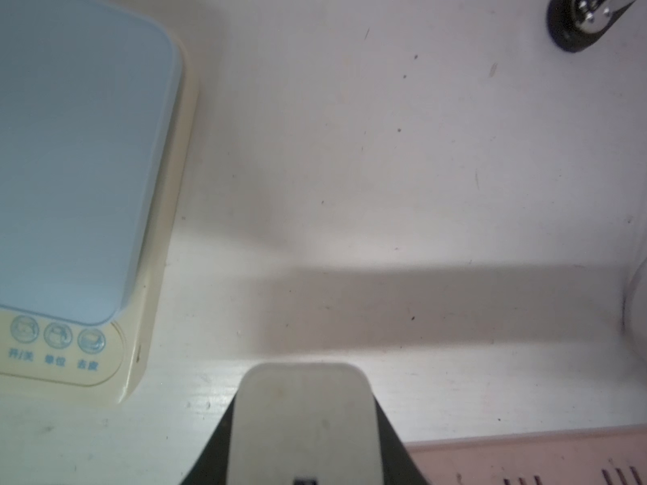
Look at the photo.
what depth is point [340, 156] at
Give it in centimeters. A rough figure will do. 16 centimeters
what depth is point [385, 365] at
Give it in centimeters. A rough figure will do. 18 centimeters
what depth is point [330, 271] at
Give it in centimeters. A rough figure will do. 17 centimeters
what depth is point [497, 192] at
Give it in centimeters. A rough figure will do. 18 centimeters
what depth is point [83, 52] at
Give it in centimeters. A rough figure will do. 10 centimeters
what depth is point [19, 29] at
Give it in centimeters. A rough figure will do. 10 centimeters
